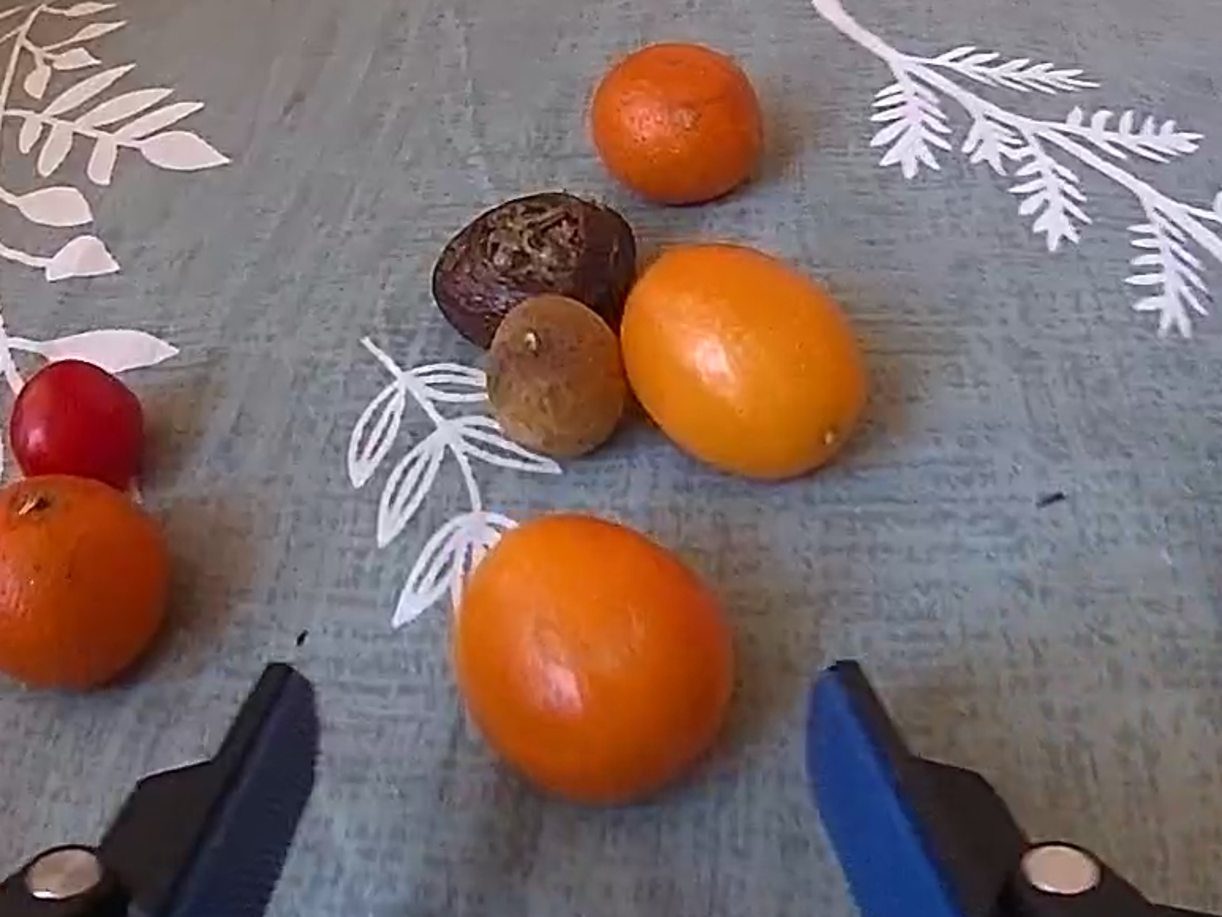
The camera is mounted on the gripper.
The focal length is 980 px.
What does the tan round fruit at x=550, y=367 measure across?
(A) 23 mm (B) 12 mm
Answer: A
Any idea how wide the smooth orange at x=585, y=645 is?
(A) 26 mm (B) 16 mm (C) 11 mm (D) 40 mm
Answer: D
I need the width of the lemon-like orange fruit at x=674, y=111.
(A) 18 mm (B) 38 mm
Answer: B
